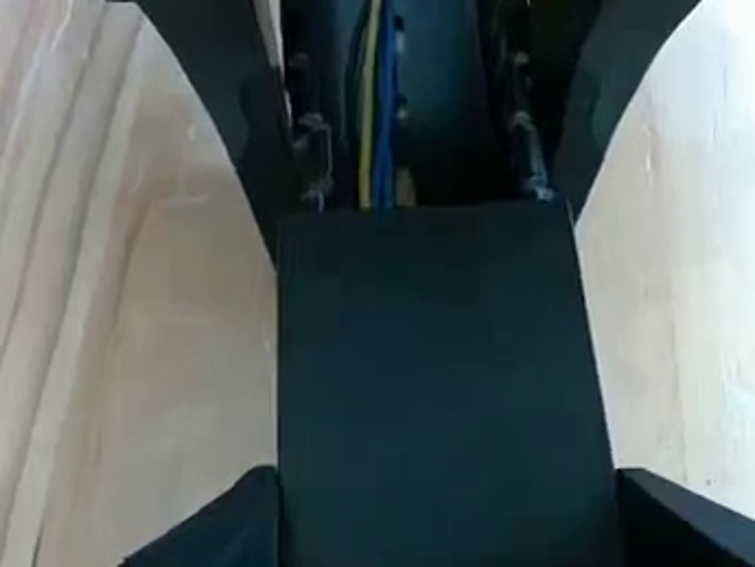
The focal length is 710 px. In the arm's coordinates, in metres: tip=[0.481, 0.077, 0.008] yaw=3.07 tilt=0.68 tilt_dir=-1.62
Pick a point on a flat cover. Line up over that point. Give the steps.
Flat cover: pixel (443, 478)
Going straight down, the gripper lands at: (476, 512)
Gap right in the image ≈ -0.005 m
Gap up in the image ≈ 0.002 m
Image right, in the arm's axes = (cos(yaw), sin(yaw)) = (cos(3.07), sin(3.07)) = (-0.997, 0.072)
Image up, in the arm's axes = (-sin(yaw), cos(yaw)) = (-0.072, -0.997)
Move = gap right × image right + gap up × image up = -0.005 × (-0.997, 0.072) + 0.002 × (-0.072, -0.997) = (0.005, -0.002) m
New position = tip + move = (0.481, 0.077) + (0.005, -0.002) = (0.486, 0.075) m
Length of the move = √(0.005² + (-0.002)²) = 0.005 m
Lined up to begin with (within 0.02 m)? 0.005 < 0.02, so yes
